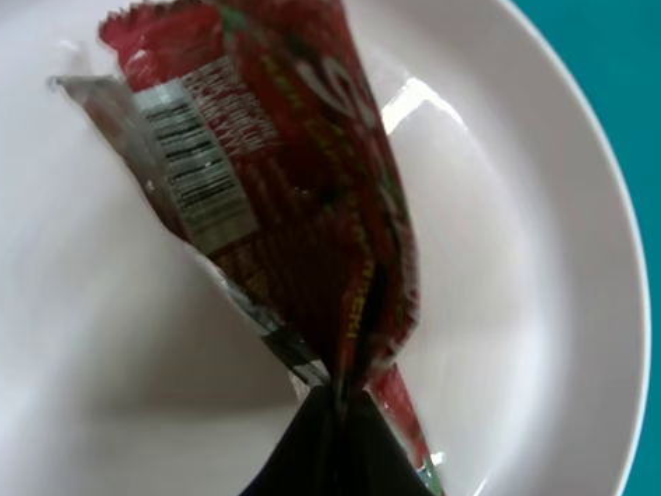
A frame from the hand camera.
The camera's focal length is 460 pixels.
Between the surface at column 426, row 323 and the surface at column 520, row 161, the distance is 4.1cm.
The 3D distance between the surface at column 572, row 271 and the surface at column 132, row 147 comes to 9.7cm.
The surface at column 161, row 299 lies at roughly 10.3cm from the camera.
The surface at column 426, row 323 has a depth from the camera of 10.5cm.
